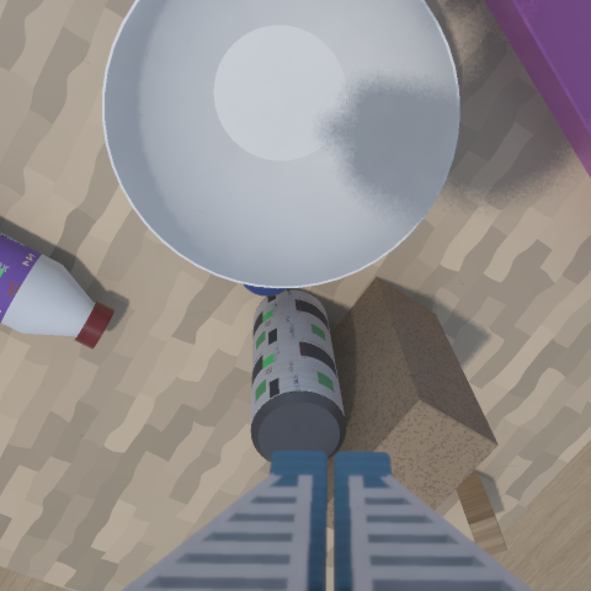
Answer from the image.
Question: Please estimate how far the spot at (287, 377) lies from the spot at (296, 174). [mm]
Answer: 134 mm

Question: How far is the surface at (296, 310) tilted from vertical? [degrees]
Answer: 0 degrees

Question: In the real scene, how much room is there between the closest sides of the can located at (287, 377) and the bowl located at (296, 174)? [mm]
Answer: 44 mm

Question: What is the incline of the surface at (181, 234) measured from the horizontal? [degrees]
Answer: 82 degrees

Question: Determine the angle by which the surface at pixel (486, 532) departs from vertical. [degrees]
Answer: 90 degrees

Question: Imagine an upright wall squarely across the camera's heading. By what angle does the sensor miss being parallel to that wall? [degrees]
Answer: 63 degrees

